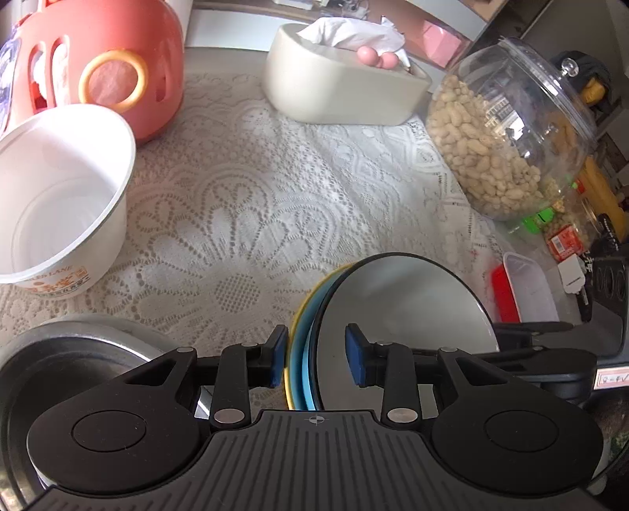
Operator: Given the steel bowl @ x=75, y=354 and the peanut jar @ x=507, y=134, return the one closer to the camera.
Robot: steel bowl
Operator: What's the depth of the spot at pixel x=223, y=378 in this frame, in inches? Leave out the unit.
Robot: 3.0
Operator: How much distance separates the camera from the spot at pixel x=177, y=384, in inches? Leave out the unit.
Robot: 2.7
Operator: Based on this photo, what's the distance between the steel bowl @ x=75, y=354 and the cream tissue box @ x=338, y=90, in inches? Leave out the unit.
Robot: 13.9
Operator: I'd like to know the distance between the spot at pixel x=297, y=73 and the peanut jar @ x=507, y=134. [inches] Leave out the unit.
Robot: 11.2
